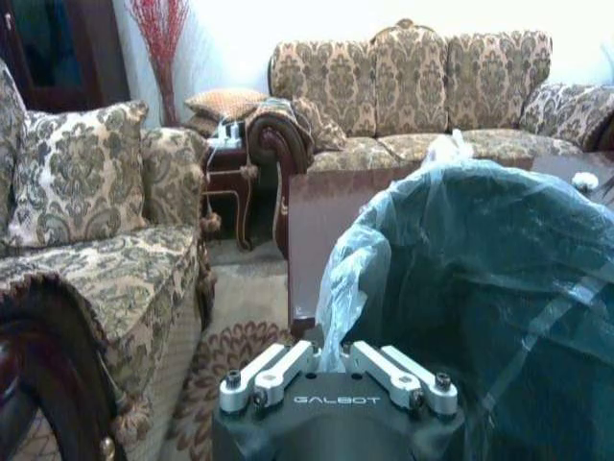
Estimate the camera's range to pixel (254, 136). Roughly 1673 millimeters.
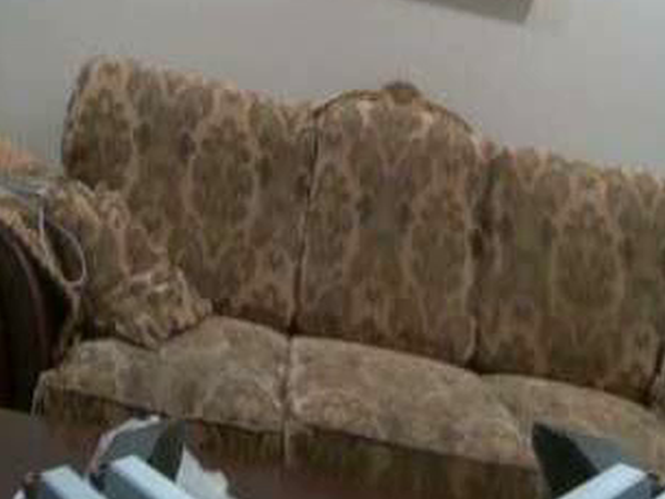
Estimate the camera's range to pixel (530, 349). Roughly 2071 millimeters.
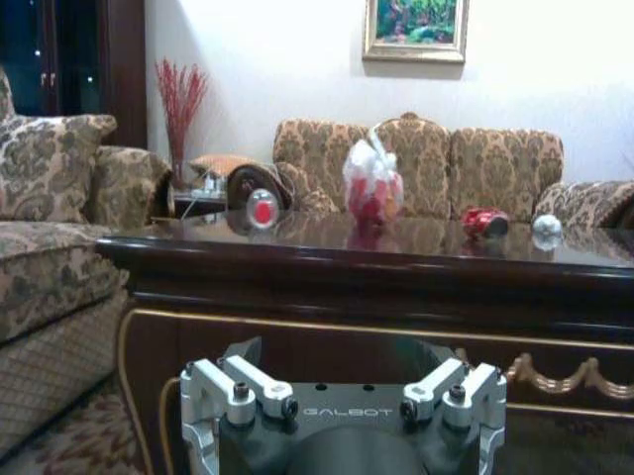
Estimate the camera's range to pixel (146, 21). Roughly 2586 millimeters.
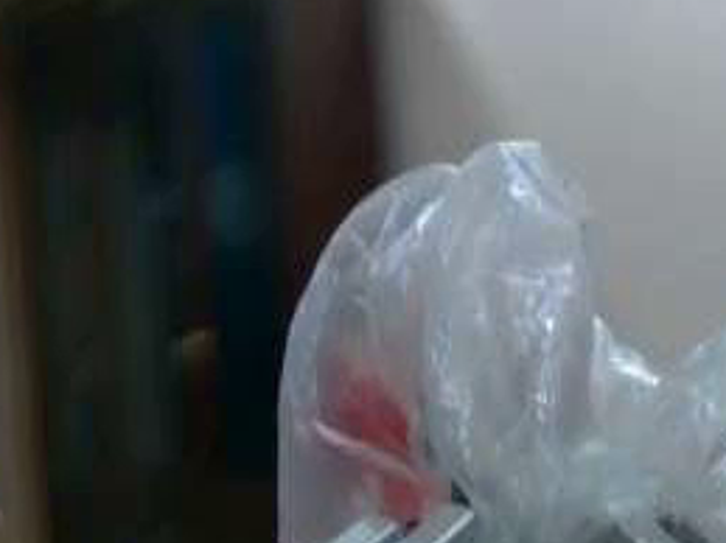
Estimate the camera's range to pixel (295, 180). Roughly 2458 millimeters.
